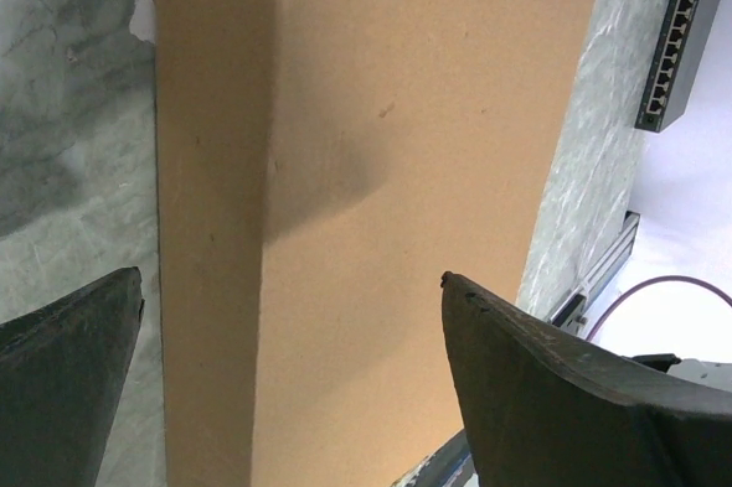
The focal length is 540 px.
Ignoring sideways offset, the box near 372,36 is ahead of the fingertips along the gripper's pointing direction by 49 mm.
To grasp the box, the jaws have to slide right.
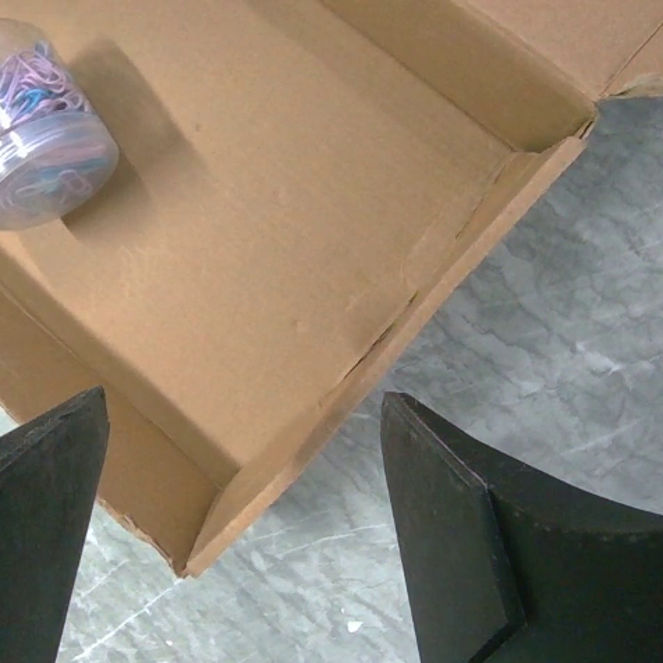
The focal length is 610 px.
Ignoring sideways offset, the cardboard near 348,133 is ahead of the fingertips along the gripper's pointing direction by 125 mm.
To grasp the cardboard near 348,133, the jaws have to slide right.
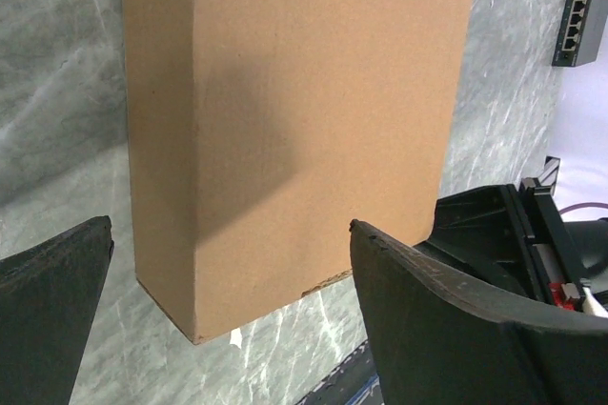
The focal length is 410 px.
Ignoring sideways offset, the box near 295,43 is ahead of the fingertips along the gripper's pointing direction by 60 mm.
To grasp the box, the jaws have to slide right.
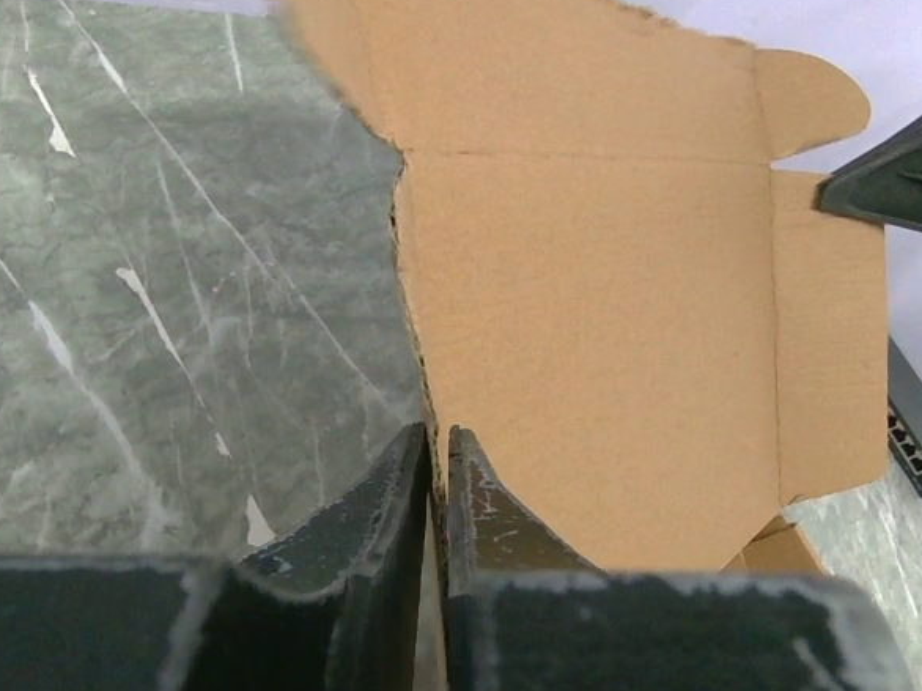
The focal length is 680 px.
Ignoring sideways offset, the cardboard near 647,306 is ahead of the fingertips along the gripper's pointing direction by 99 mm.
To grasp the cardboard near 647,306, the jaws have to slide right.
